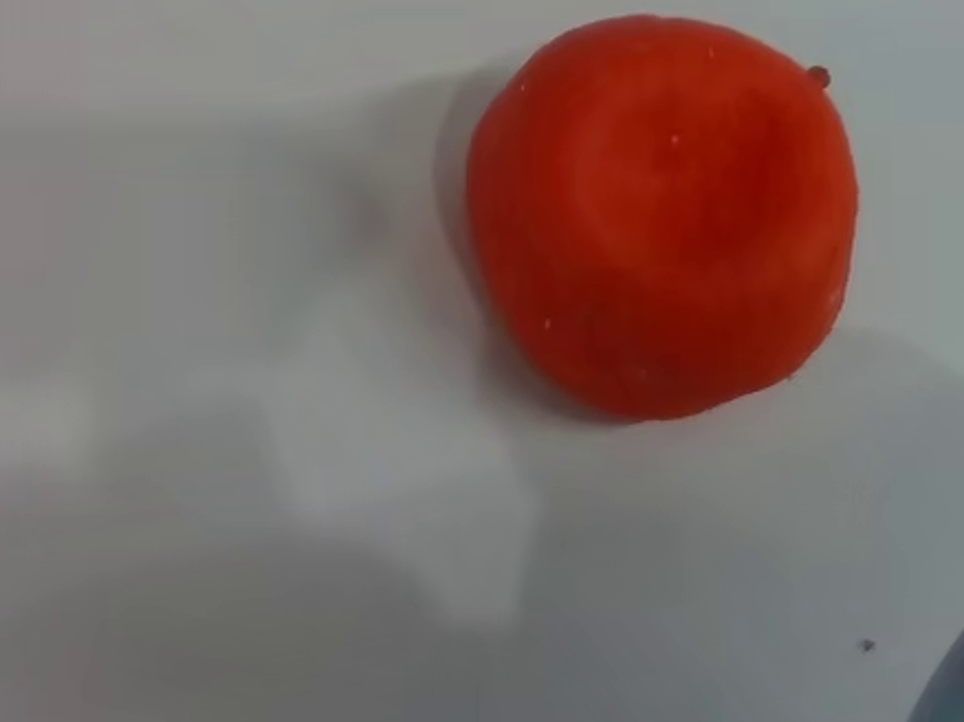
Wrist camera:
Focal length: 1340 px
1. What would you say the width of the red-orange fruit is (m)? Answer in JSON.
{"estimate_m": 0.077}
